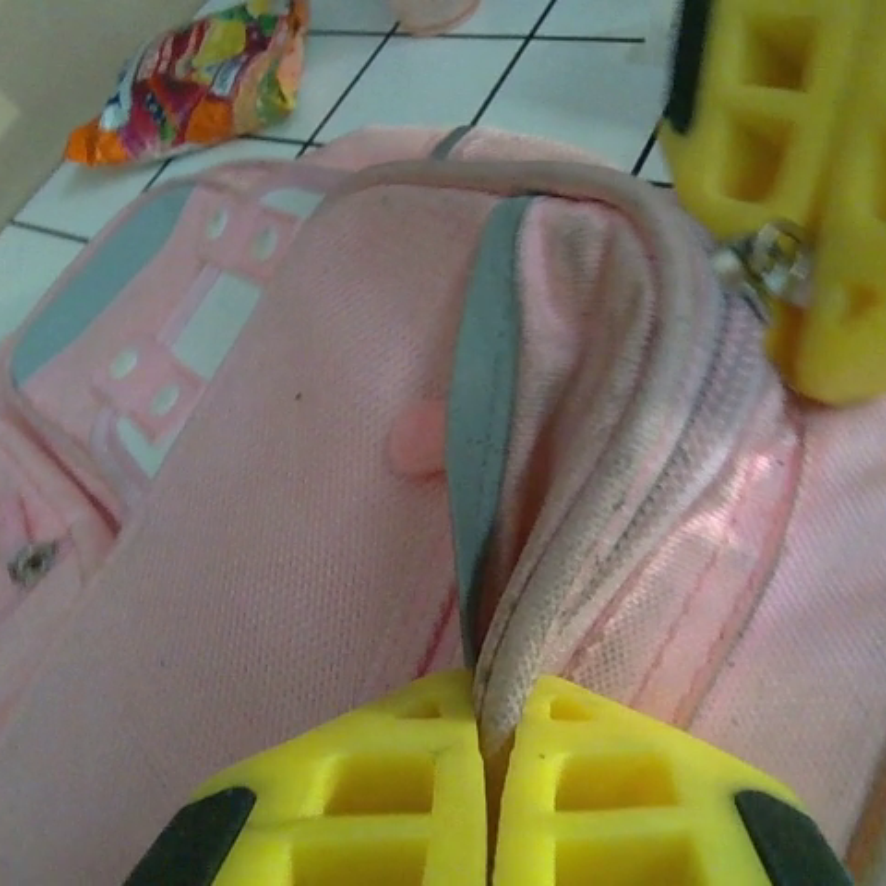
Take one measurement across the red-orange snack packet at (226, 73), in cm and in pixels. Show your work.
Actual size ≈ 14.6 cm
Endpoints: (87, 122), (303, 47)
Size in the image = √((303 − 87)² + (122 − 47)²) = 229 px
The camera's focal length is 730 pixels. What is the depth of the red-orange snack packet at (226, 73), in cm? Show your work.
Depth = focal length × actual size / size in the image = 730 × 14.6 / 229 = 46.5 cm
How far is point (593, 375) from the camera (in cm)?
9.5
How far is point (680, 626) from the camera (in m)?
0.091
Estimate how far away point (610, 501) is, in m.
0.084
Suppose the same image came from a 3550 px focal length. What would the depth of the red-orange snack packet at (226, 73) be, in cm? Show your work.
Depth = focal length × actual size / size in the image = 3550 × 14.6 / 229 = 226.3 cm
